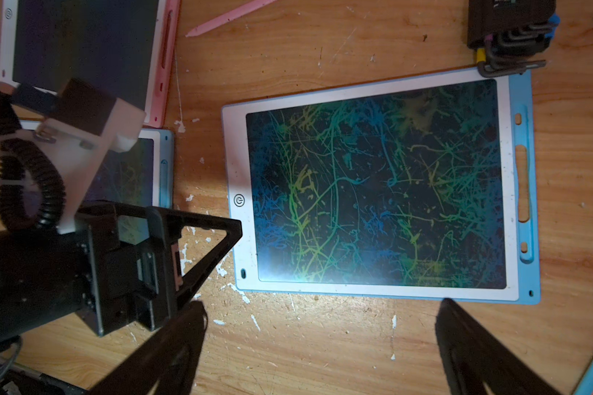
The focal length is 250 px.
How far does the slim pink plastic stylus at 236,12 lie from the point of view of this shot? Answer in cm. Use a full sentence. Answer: The slim pink plastic stylus at 236,12 has a depth from the camera of 25.8 cm.
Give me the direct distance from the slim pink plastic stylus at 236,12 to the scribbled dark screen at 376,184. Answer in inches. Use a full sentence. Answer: The distance of the slim pink plastic stylus at 236,12 from the scribbled dark screen at 376,184 is about 8.7 in.
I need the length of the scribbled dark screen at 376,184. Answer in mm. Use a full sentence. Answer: A ruler laid along the scribbled dark screen at 376,184 would read about 231 mm.
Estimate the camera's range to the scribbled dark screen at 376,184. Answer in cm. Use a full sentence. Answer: The scribbled dark screen at 376,184 is at a depth of 23.0 cm.
